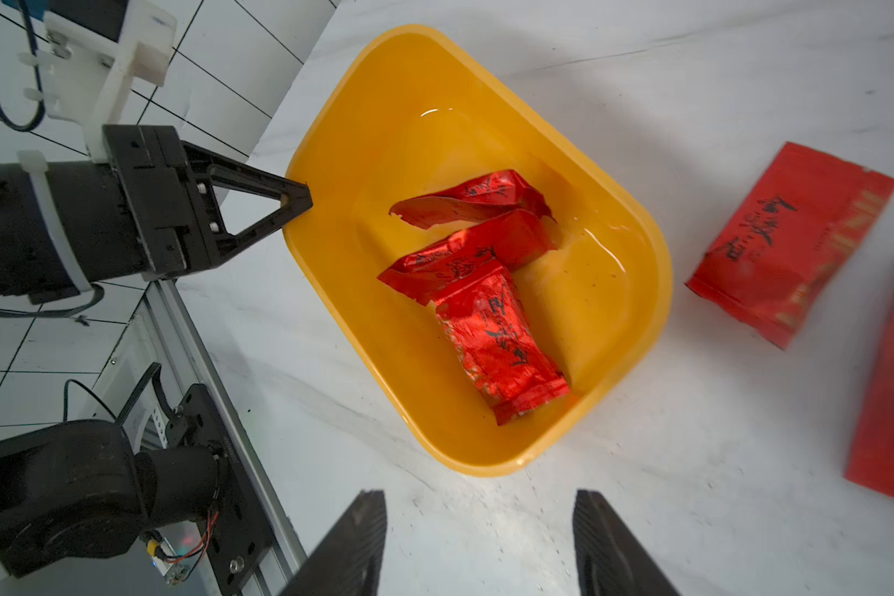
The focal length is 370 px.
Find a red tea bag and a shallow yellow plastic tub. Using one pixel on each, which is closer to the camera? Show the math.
Red tea bag: at (812, 207), depth ≈ 19.7 cm
Shallow yellow plastic tub: at (418, 125), depth ≈ 29.9 cm
Compare the depths: 19.7 < 29.9
Answer: red tea bag
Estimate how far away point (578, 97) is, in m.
0.280
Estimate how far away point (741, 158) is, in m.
0.223
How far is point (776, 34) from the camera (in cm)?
22.8
